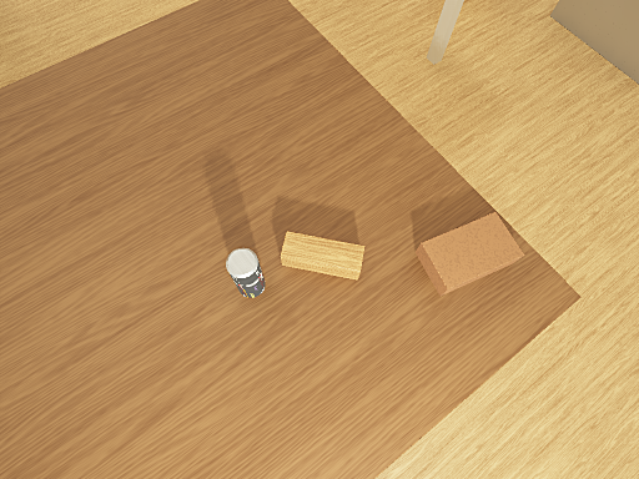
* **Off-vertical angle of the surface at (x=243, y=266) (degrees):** 89
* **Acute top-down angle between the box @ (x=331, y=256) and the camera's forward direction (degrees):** 82
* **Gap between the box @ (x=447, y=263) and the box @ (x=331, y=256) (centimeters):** 11
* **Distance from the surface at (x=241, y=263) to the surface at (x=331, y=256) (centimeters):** 18
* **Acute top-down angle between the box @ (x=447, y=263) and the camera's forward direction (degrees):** 63
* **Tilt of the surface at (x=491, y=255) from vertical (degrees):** 90
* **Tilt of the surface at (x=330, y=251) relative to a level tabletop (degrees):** 0
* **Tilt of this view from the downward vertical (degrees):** 23
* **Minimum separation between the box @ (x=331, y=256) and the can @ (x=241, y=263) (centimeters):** 4
